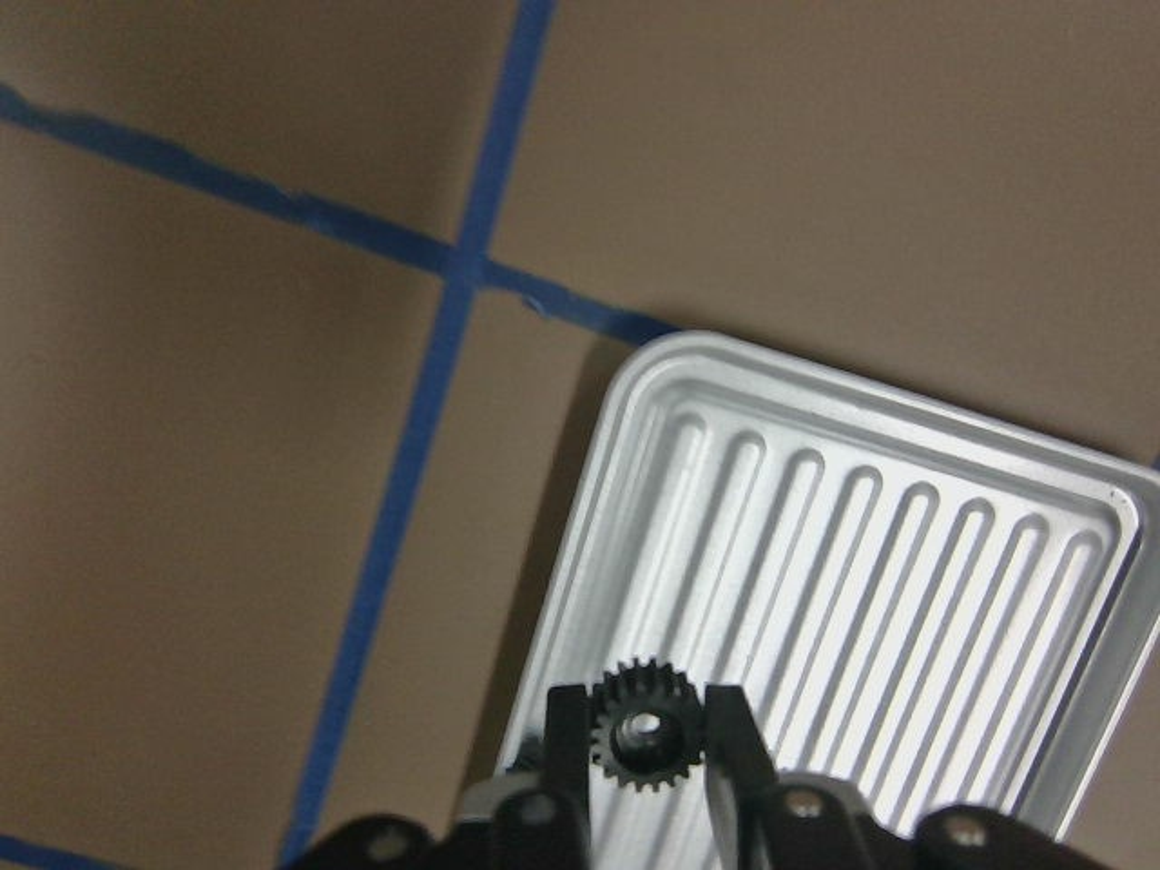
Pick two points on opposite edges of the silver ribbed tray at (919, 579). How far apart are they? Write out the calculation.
Physical size ~ 20.0 cm
Edge pixels: (565, 537), (1122, 701)
Size in pixels = sqrt((1122 - 565)**2 + (701 - 537)**2) = 581 px
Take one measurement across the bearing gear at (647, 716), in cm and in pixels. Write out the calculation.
Physical size ~ 2.1 cm
Edge pixels: (647, 662), (647, 785)
Size in pixels = 785 - 662 = 123 px
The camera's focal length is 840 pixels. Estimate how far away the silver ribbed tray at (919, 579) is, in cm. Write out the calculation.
Depth = focal length * physical size / size in pixels = 840 * 20.0 / 581 = 28.9 cm
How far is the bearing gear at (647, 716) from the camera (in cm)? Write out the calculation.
Depth = focal length * physical size / size in pixels = 840 * 2.1 / 123 = 14.3 cm
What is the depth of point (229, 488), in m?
0.27
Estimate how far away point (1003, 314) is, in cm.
26.5
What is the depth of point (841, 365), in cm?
26.6
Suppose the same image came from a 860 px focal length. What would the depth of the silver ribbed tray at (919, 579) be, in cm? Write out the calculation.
Depth = focal length * physical size / size in pixels = 860 * 20.0 / 581 = 29.6 cm
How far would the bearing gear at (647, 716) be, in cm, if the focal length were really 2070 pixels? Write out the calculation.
Depth = focal length * physical size / size in pixels = 2070 * 2.1 / 123 = 35.3 cm
